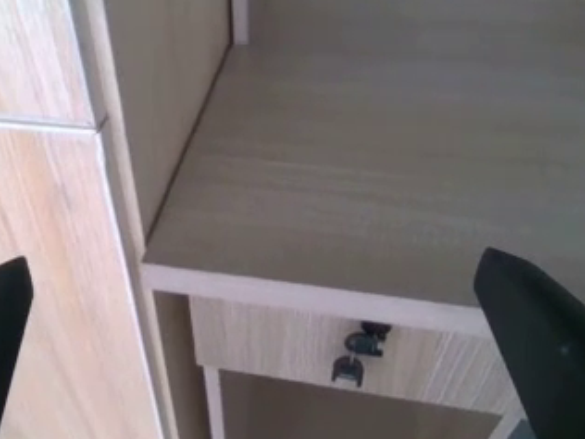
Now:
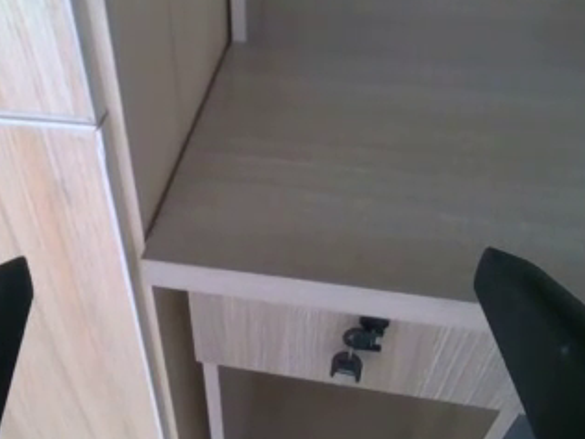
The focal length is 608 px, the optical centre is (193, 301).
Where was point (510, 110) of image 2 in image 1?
[513, 112]
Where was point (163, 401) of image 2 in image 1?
[164, 404]
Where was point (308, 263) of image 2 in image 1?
[309, 268]
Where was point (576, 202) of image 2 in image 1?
[580, 206]
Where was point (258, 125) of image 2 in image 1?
[259, 127]
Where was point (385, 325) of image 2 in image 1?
[387, 330]
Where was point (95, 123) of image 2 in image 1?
[94, 127]
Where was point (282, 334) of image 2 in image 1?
[283, 338]
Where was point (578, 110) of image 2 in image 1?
[582, 112]
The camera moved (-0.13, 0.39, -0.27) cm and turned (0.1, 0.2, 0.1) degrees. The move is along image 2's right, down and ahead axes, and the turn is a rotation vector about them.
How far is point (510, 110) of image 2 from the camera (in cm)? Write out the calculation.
In image 1: (513, 112)
Lens distortion: small
With the camera's turn undone = (513, 112) rotated by (-0.1, -0.2, -0.1) degrees = (510, 113)
Parallax in y = 113 - 110 = 3 px, too small to triangulate
Depth by eye: about 53.4 cm
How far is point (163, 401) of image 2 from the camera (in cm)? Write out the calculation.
In image 1: (164, 404)
Lens distortion: small
With the camera's turn undone = (164, 404) rotated by (-0.1, -0.2, -0.1) degrees = (162, 405)
Parallax in y = 405 - 401 = 4 px, too small to triangulate
Depth by eye: about 61.9 cm
